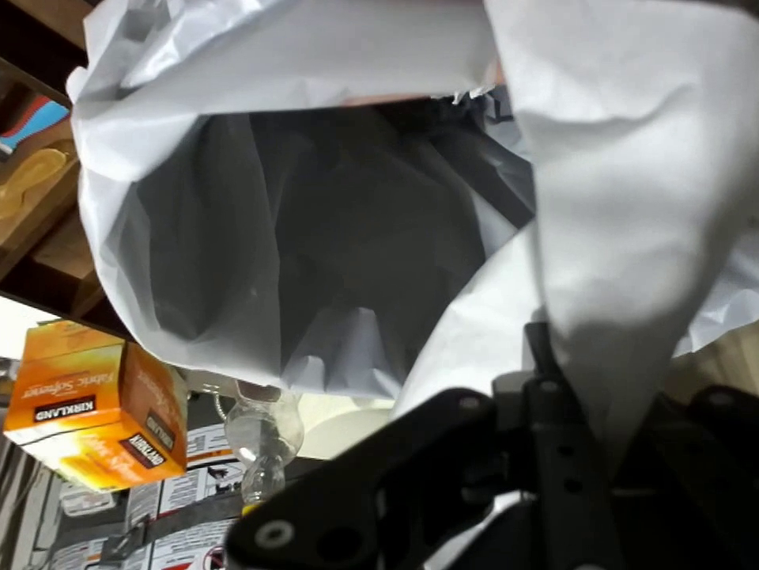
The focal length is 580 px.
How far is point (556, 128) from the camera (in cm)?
15.4
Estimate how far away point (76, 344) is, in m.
0.60
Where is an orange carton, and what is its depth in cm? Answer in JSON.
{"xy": [74, 396], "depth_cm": 56.6}
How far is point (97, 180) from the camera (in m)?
0.16
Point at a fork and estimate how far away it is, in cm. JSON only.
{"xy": [38, 123], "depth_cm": 41.5}
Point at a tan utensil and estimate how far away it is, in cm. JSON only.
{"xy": [26, 175], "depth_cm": 45.9}
